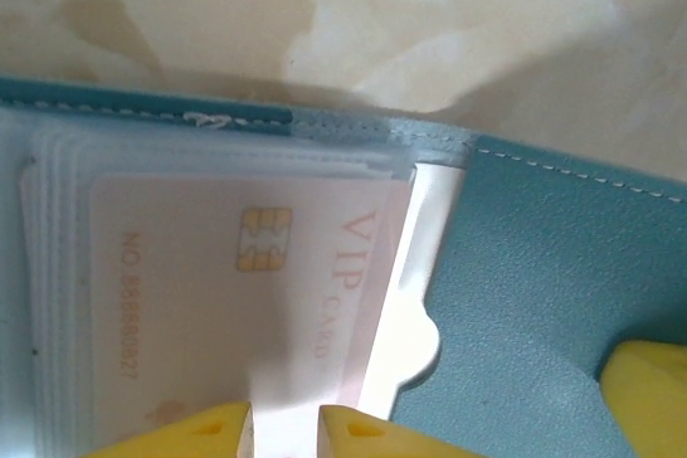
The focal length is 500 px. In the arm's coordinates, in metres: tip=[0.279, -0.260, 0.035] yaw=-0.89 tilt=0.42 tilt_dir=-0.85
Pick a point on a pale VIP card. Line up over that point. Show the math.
Pale VIP card: pixel (215, 318)
Spot straight below the gripper: (272, 404)
Offset right in the image ~ -0.011 m
Offset up in the image ~ 0.023 m
Image right, in the arm's axes = (cos(yaw), sin(yaw)) = (cos(-0.89), sin(-0.89)) = (0.629, -0.777)
Image up, in the arm's axes = (-sin(yaw), cos(yaw)) = (0.777, 0.629)
Move = offset right * image right + offset up * image up = -0.011 * (0.629, -0.777) + 0.023 * (0.777, 0.629) = (0.011, 0.023) m
Goal = tip + move = (0.279, -0.260) + (0.011, 0.023) = (0.290, -0.237) m
Length of the move = sqrt(0.011**2 + 0.023**2) = 0.025 m
Already lined up (within 0.02 m)? 0.025 >= 0.02, so no
